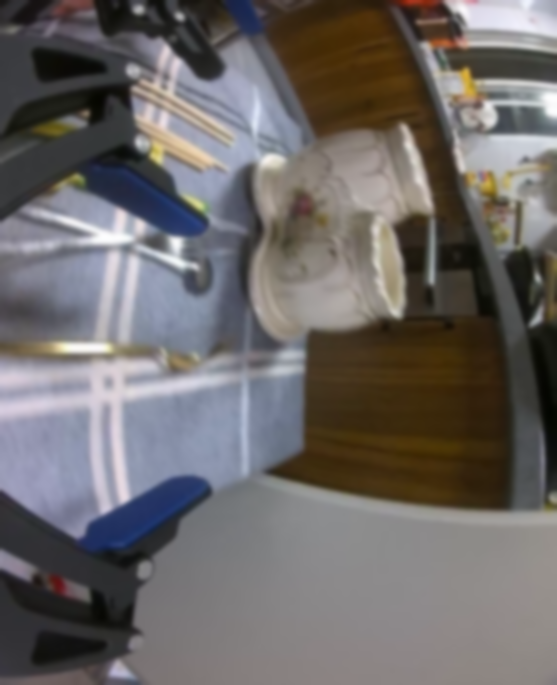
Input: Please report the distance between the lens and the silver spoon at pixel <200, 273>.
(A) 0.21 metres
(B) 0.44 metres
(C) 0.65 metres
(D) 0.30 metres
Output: A
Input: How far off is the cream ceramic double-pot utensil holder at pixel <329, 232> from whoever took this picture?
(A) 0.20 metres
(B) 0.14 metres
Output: A
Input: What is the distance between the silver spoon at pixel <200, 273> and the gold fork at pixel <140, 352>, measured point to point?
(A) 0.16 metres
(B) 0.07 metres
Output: B
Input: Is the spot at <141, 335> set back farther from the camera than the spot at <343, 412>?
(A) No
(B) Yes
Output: A
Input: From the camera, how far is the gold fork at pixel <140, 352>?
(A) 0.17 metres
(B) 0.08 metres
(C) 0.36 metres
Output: A
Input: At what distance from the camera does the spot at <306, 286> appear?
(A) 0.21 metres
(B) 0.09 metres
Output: A
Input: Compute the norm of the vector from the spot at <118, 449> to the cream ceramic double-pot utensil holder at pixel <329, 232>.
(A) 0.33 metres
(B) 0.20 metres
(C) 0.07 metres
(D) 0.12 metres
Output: B
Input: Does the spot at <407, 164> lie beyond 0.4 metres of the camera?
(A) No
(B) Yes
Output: A
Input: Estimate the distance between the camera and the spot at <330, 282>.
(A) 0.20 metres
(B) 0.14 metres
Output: A
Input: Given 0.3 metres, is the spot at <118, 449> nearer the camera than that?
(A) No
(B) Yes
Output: B
